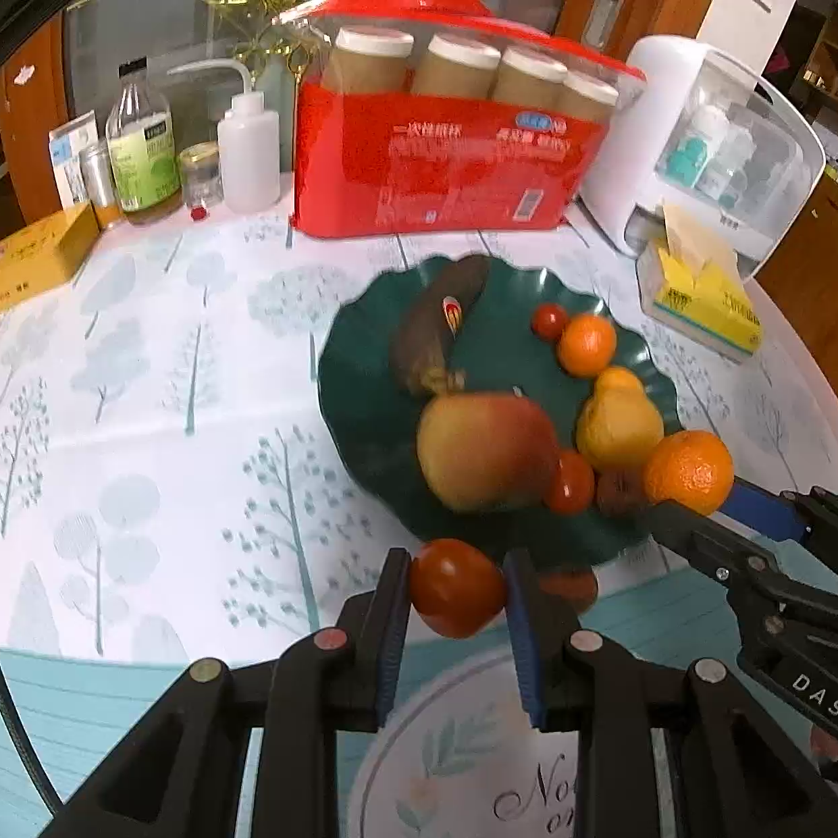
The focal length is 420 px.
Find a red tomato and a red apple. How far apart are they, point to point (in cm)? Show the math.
Red tomato: at (457, 586), depth ≈ 10.4 cm
Red apple: at (487, 451), depth ≈ 17.3 cm
Difference across the image ≈ 3.8 cm
Depth difference = 17.3 − 10.4 = 6.9 cm
Distance = √(difference across the image² + depth difference²) = √(3.8² + 6.9²) = 7.9 cm
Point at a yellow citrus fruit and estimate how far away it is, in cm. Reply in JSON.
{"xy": [619, 426], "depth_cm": 21.6}
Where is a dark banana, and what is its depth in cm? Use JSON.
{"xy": [437, 331], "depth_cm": 23.6}
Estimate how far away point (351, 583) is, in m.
0.193
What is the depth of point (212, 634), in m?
0.165
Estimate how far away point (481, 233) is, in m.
0.367
